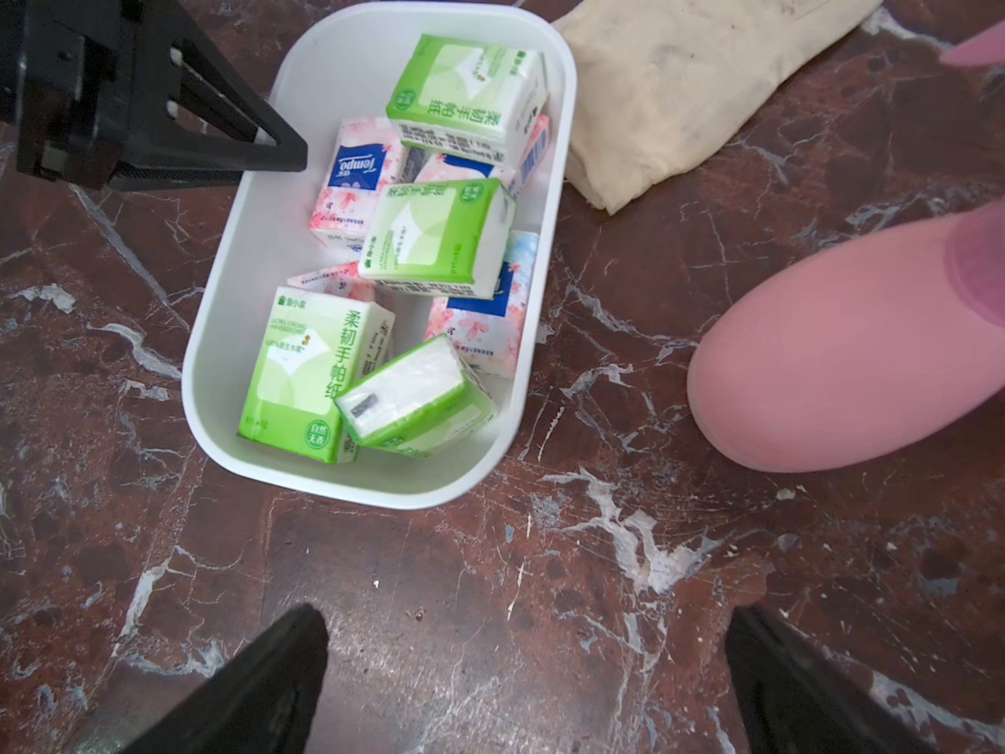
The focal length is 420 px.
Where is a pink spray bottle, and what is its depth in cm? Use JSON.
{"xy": [889, 331], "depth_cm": 11.8}
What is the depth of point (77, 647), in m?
0.24
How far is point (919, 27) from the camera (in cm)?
27.0
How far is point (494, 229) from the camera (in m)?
0.21
